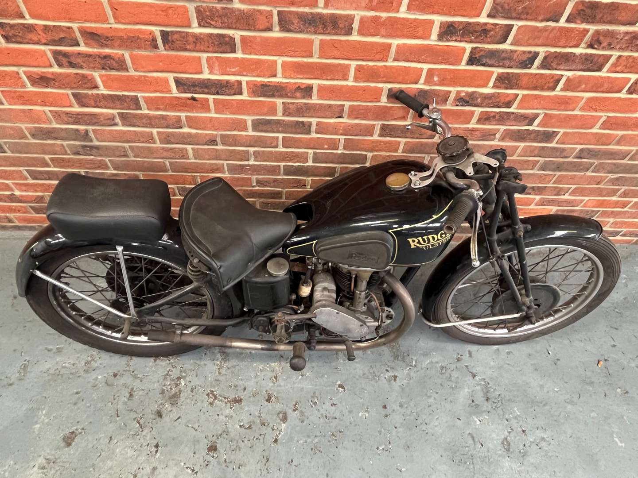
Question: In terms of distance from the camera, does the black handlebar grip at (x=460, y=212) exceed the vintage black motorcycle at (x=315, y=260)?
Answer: no

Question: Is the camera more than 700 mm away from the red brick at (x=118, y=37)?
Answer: yes

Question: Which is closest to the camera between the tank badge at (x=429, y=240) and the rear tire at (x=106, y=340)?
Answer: the tank badge

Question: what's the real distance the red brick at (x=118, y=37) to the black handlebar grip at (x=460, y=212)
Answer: 108.9 cm

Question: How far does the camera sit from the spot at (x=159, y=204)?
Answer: 136.2 cm

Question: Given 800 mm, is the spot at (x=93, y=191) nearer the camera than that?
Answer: no

